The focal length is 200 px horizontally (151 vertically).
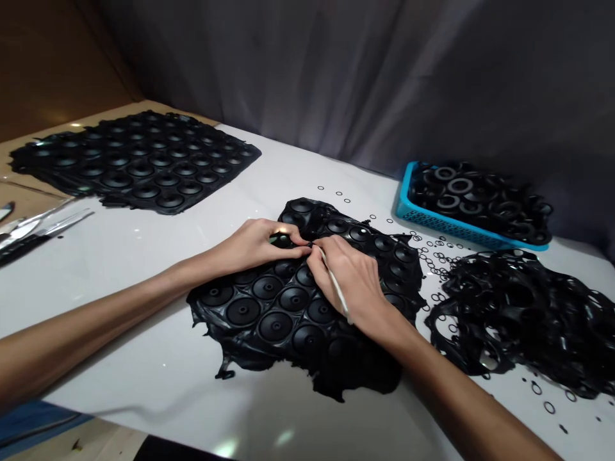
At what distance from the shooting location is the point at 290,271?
257 millimetres

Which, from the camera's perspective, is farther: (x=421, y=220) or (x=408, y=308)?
(x=421, y=220)

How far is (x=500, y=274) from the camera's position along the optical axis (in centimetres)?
30.5

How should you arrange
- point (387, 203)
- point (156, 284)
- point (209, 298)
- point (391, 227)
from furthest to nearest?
1. point (387, 203)
2. point (391, 227)
3. point (209, 298)
4. point (156, 284)

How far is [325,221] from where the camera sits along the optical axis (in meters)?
0.348

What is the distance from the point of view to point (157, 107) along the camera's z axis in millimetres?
456

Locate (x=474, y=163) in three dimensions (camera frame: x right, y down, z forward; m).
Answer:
(0.329, -0.174, 0.381)

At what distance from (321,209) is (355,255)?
0.141 m

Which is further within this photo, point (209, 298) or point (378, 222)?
point (378, 222)

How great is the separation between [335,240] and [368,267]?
2.27 inches

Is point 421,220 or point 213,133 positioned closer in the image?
point 421,220

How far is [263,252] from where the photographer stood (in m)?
0.236

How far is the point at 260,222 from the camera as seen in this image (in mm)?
239

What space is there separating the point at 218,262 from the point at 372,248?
9.08 inches

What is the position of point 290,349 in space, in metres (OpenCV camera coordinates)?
(-0.019, 0.175, 0.222)

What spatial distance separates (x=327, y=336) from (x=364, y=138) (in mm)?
468

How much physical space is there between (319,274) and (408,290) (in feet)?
0.434

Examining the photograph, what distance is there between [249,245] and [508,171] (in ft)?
1.626

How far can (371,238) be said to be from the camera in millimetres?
341

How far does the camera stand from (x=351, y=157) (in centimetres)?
46.9

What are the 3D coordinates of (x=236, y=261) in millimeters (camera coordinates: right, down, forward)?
(-76, 44, 216)

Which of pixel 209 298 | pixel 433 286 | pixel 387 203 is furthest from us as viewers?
pixel 387 203

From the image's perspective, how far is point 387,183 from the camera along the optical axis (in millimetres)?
463
